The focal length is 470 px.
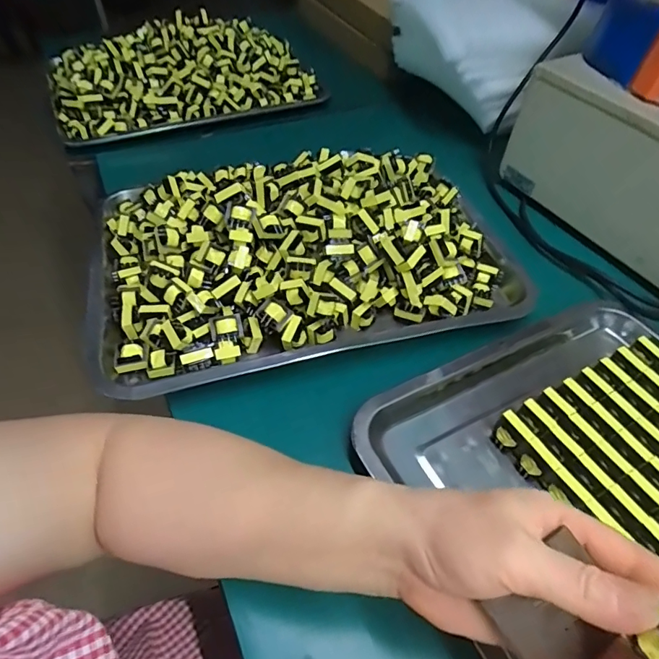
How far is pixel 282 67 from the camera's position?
27.05 inches

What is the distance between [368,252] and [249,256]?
4.08 inches

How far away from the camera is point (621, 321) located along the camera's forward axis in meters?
0.418

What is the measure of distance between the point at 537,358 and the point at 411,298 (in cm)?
11.6

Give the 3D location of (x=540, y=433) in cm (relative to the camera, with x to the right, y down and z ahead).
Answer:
(15.2, 7.5, 34.1)

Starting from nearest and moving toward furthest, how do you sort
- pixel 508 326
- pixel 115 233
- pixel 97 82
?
pixel 508 326 < pixel 115 233 < pixel 97 82

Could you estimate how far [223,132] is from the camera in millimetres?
640

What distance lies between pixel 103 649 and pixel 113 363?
0.638 ft

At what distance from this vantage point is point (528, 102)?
0.503m

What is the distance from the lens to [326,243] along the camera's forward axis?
412 mm

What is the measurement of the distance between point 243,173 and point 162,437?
0.989ft

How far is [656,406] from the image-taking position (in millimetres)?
354

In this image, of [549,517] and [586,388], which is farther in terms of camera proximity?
[586,388]

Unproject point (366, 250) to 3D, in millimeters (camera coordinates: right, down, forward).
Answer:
(32, -69, 414)

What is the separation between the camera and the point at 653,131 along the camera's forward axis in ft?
1.327

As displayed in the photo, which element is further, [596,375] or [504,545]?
[596,375]

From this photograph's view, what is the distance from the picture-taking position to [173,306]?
0.386 meters

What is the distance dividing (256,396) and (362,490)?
0.488 ft

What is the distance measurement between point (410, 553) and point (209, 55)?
2.250 ft

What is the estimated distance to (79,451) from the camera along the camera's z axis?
0.823ft

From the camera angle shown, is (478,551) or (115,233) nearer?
(478,551)

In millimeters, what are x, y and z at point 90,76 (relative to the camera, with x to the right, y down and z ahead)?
(-331, -350, 643)

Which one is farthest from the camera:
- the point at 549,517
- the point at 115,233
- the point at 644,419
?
the point at 115,233
